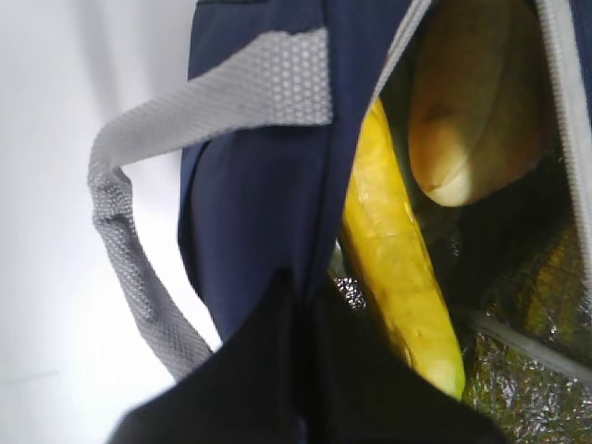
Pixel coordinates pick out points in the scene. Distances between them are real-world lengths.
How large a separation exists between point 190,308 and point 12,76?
18.1 centimetres

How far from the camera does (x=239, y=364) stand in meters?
0.07

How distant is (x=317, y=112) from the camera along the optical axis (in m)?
0.11

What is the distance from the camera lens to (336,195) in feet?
0.37

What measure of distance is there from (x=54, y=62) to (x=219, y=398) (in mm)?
279

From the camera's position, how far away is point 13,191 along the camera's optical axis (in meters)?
0.28

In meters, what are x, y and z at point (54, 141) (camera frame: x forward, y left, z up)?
(0.284, 0.149, 0.041)

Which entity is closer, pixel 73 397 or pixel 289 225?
pixel 289 225

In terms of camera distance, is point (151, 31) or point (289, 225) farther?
point (151, 31)

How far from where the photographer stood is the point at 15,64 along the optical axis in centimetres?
27.4

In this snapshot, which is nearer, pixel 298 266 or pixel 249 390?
pixel 249 390

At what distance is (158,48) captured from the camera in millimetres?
288

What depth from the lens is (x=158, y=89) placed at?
291 millimetres

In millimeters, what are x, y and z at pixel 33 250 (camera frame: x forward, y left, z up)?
(290, 166, -27)

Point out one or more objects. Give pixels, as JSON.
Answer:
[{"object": "banana", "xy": [398, 250]}, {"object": "golden-brown bread", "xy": [472, 111]}]

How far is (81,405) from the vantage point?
309mm

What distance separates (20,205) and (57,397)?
130mm

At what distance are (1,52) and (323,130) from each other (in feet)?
0.83
